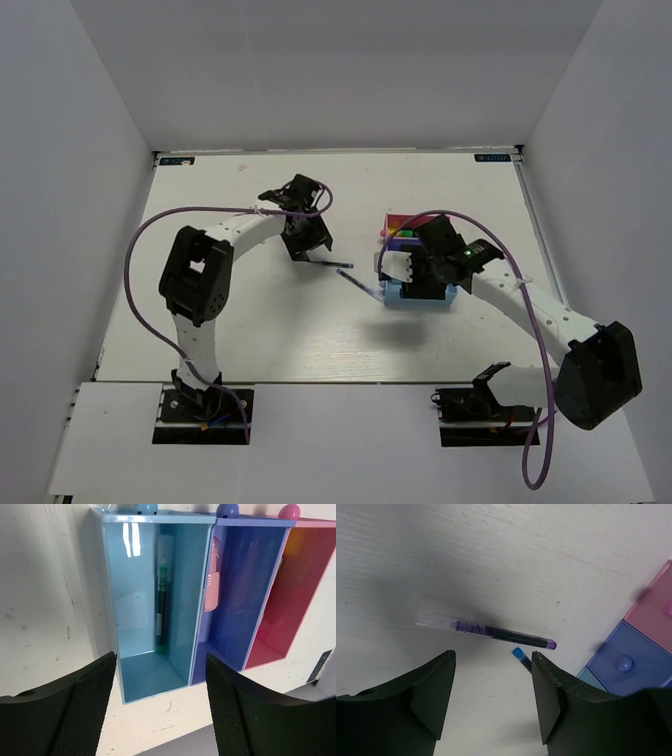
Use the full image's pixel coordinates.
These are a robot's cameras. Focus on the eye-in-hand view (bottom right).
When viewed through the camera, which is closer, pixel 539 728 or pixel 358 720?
pixel 358 720

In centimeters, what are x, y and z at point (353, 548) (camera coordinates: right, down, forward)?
(-8.5, -4.9, 11.9)

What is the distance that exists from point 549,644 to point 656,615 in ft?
0.368

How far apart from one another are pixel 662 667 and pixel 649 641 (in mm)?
28

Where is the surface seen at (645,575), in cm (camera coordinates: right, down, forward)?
(14.8, -5.8, 20.7)

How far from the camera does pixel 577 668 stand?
0.891 ft

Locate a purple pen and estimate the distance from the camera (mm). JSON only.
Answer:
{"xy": [493, 631], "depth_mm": 182}

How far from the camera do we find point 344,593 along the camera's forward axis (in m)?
0.131

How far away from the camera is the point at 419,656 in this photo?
18.0 cm

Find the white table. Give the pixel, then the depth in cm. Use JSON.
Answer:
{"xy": [493, 556], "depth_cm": 14.7}

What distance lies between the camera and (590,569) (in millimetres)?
181

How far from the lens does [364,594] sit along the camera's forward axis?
0.135 meters

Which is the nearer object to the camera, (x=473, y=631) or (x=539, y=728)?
(x=473, y=631)

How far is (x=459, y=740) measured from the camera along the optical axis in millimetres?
289

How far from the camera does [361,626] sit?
0.147 metres

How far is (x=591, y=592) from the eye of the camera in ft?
0.647

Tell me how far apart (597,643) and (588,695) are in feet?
0.660

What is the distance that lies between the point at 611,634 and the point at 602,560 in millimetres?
106

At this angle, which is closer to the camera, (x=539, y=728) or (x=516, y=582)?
(x=516, y=582)
